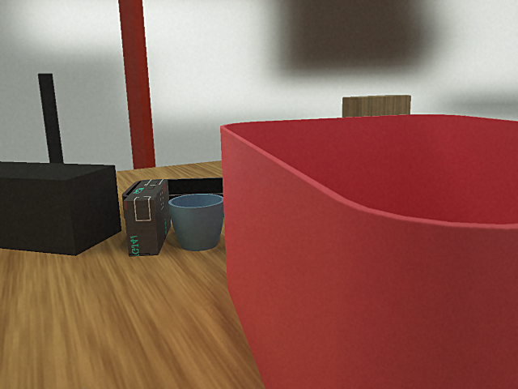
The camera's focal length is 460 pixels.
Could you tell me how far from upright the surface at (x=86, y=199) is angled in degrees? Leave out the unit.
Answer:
0
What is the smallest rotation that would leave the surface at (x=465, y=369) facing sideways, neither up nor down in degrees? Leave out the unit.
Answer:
0
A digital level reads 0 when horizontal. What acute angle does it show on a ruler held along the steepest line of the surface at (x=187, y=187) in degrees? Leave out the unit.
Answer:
90
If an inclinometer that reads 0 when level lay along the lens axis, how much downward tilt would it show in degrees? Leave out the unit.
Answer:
14
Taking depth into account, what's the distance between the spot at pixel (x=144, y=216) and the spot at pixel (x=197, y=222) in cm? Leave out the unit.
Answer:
5.4
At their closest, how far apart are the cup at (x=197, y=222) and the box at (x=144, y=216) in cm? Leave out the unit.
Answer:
1.0
